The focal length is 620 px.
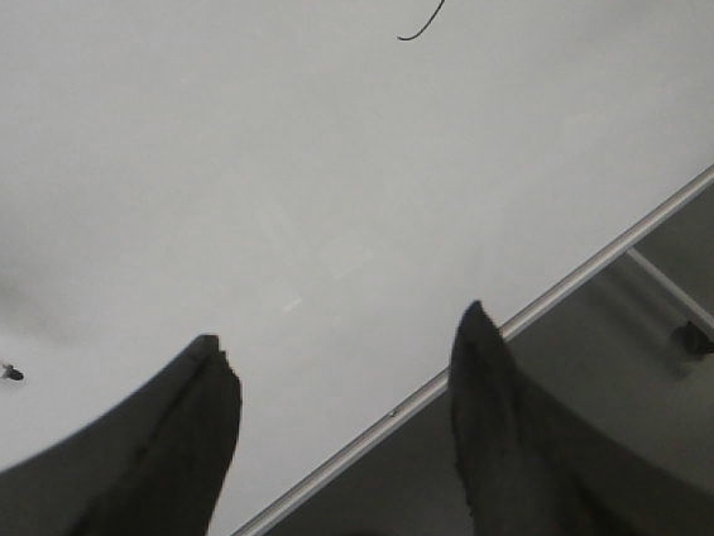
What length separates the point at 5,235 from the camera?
29.5 centimetres

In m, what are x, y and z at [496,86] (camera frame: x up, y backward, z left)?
(0.119, -0.405, -0.091)

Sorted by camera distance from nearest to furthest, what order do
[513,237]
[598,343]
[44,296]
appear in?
[44,296] → [513,237] → [598,343]

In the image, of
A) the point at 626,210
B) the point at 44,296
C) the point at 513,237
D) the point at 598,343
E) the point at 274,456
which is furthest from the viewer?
the point at 598,343

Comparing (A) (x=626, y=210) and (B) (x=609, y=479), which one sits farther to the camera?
(A) (x=626, y=210)

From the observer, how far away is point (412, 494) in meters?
1.123

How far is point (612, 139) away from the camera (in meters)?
0.478

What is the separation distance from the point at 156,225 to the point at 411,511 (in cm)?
92.2

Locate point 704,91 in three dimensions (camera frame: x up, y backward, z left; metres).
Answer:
(0.144, -0.511, -0.284)

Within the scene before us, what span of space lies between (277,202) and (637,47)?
0.297 metres

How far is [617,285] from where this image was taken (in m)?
1.286

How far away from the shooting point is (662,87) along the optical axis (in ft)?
1.588

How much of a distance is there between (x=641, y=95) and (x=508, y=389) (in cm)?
45.2

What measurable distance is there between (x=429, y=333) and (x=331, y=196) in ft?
0.461

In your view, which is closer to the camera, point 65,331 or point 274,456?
point 65,331

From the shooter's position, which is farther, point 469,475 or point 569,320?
point 569,320

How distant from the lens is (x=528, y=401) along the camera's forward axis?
0.092 metres

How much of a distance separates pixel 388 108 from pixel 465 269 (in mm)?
140

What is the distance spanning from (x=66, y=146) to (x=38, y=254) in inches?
2.22

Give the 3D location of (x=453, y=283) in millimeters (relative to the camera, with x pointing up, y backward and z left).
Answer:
(-11, -452, -70)

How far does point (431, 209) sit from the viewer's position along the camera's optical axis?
0.416 metres

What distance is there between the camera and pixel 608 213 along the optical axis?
50.7 centimetres

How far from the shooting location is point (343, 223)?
0.386 metres
